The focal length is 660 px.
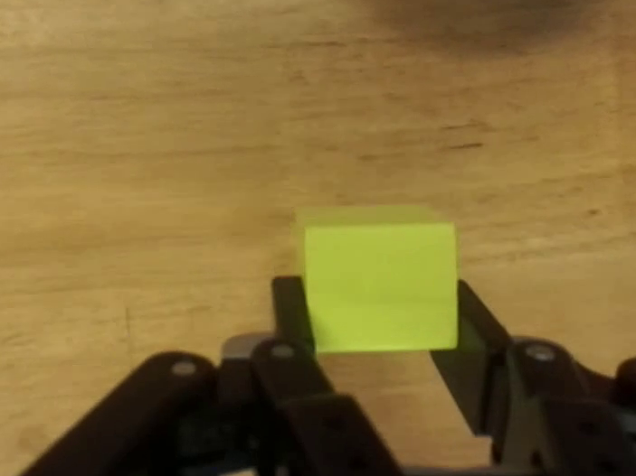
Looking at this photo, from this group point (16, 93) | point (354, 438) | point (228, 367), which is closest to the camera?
point (354, 438)

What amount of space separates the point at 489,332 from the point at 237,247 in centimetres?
8.5

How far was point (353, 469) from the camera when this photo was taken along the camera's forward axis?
8.8cm

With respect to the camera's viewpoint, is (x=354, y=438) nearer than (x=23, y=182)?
Yes

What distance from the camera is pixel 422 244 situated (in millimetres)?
158

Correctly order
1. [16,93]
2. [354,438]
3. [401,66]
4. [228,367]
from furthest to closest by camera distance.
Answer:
[401,66]
[16,93]
[228,367]
[354,438]

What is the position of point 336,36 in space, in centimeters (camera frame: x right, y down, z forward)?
(0.5, -6.1, 20.2)

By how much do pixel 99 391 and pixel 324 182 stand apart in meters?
0.095

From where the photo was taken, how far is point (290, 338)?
13.3 cm

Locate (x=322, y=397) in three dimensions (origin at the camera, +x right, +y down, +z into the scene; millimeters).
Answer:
(1, 25, 104)

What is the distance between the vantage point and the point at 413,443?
219 mm

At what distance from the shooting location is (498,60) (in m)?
0.213

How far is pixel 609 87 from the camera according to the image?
0.221 metres

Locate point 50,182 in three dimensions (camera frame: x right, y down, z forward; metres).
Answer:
(-0.079, -0.017, 0.189)

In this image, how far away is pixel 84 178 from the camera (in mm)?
191

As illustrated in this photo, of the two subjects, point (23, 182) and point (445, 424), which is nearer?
point (23, 182)

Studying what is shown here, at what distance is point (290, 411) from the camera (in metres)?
0.100

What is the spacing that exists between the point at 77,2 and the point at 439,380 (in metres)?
0.161

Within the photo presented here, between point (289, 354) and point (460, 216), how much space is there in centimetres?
10.7

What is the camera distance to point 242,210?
20.1 centimetres

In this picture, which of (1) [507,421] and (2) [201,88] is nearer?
(1) [507,421]

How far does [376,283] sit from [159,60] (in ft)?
0.308

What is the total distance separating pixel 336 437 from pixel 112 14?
0.480 ft
